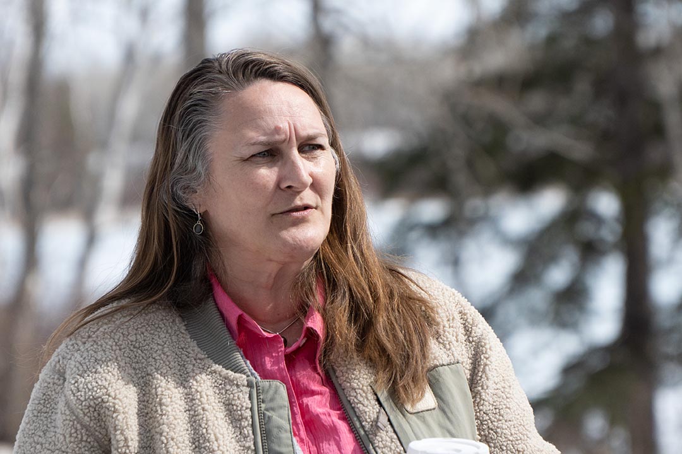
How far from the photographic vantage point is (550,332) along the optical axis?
44.2ft

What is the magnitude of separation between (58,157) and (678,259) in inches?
395

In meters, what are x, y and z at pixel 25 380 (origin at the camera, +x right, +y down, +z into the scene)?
(-2.90, 1.41, 14.55)

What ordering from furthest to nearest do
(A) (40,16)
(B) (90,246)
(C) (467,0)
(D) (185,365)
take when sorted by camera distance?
(B) (90,246) > (A) (40,16) > (C) (467,0) > (D) (185,365)

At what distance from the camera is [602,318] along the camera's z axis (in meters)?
13.7

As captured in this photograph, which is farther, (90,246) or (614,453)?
(90,246)

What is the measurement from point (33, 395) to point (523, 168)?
33.4ft

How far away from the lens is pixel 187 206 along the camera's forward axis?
3889 mm

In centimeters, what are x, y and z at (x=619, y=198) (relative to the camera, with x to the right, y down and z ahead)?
(222, -22, 1261)

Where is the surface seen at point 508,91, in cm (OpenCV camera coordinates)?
(139, -113, 1315)

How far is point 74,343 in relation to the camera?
3465 mm

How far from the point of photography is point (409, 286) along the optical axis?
4004mm

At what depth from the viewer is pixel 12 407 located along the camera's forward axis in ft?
47.5

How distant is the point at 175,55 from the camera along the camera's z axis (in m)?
15.9

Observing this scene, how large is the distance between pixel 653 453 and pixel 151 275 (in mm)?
9664

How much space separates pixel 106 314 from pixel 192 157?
1.49 feet

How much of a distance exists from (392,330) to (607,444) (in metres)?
9.57

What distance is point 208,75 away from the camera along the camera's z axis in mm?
3789

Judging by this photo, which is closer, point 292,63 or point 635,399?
point 292,63

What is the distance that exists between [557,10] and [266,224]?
9.42 m

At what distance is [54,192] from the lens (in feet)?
70.7

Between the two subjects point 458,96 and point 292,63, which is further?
point 458,96

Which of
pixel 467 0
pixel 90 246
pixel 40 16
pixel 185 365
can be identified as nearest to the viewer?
pixel 185 365
